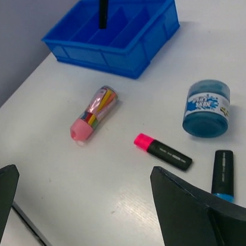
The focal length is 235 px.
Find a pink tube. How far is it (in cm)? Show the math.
Location: (95, 111)
Edge pixels: (74, 139), (112, 89)
Apparent size = sqrt((112 - 74)**2 + (139 - 89)**2) = 63 px
Physical size ~ 13.2 cm
Distance = focal length * physical size / apparent size = 235 * 13.2 / 63 = 49.2 cm
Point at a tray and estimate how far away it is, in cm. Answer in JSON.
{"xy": [99, 52], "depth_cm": 55.0}
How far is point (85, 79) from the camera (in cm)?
63.3
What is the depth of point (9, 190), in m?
0.136
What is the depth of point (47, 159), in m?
0.527
